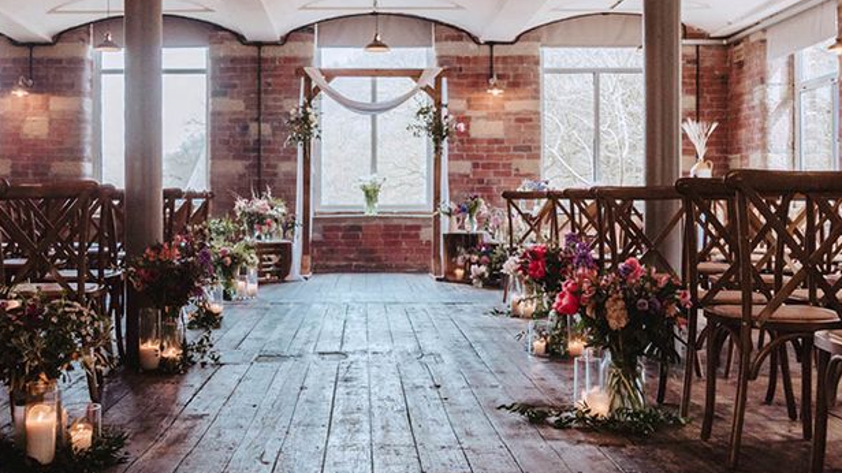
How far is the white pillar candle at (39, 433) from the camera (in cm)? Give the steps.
Edge pixels: (41, 402), (41, 465)
Actual size ≈ 19.9 cm
Size in the image = 465 − 402 = 63 px
Focal length ≈ 1040 px
Depth = focal length × actual size / size in the image = 1040 × 19.9 / 63 = 328.5 cm
